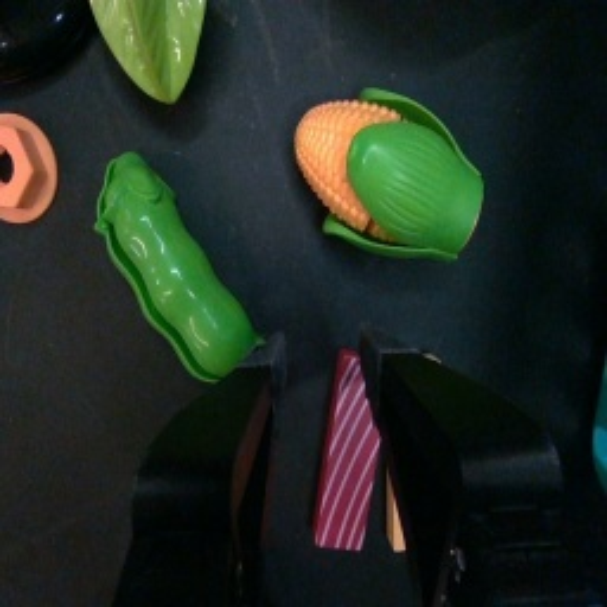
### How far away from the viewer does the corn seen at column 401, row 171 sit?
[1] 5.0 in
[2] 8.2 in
1

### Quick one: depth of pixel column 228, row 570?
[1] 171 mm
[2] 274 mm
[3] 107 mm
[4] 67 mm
4

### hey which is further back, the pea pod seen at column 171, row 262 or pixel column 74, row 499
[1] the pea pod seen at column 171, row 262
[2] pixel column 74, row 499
2

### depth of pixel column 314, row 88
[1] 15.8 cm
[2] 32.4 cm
1

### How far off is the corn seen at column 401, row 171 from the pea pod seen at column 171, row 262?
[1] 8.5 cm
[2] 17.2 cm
1

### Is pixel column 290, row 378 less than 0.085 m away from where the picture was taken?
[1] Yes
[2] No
2

